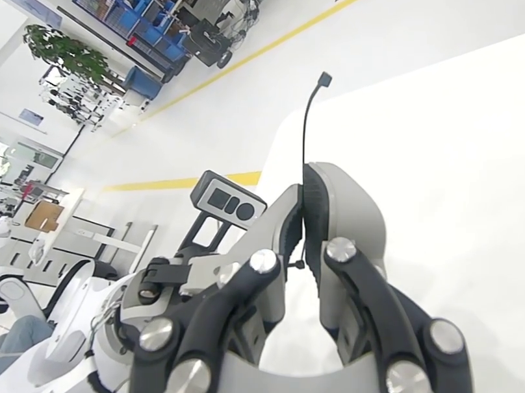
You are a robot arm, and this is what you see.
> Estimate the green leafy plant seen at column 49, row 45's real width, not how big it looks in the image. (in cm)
50.8
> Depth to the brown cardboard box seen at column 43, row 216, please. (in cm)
234.1
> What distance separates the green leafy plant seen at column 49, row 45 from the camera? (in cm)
446.0
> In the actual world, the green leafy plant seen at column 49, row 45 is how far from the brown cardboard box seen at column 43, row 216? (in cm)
366.1
